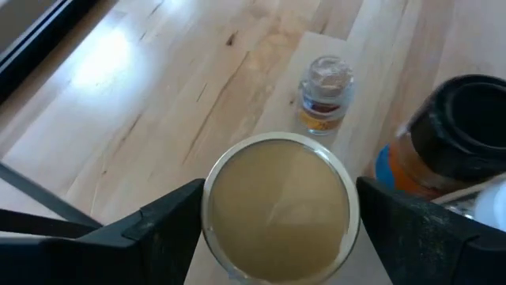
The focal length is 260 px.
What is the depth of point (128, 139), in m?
0.241
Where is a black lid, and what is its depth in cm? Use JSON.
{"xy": [457, 129], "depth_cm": 10.3}
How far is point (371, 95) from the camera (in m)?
0.232
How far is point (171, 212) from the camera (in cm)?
7.4
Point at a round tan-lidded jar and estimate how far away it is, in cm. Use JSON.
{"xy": [281, 217], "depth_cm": 9.6}
